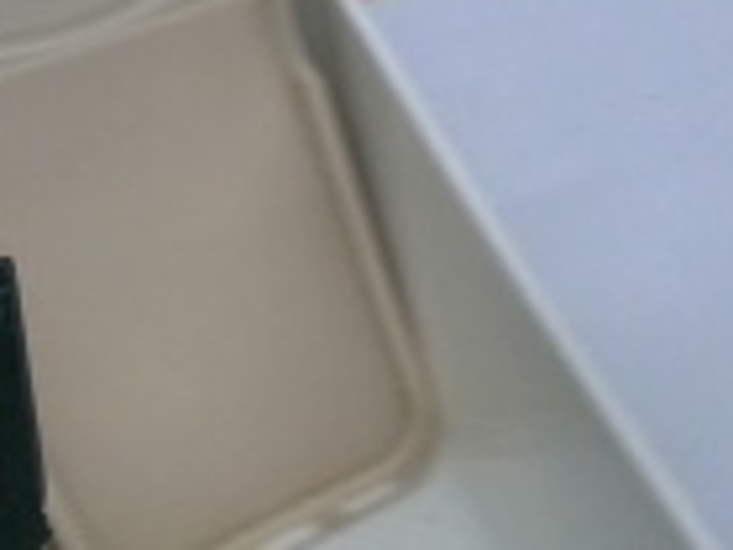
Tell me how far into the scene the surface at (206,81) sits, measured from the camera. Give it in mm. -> I'd estimate 238 millimetres.
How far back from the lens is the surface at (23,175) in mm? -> Maybe 231 millimetres.
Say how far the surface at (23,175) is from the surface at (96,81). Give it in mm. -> It's about 23 millimetres.
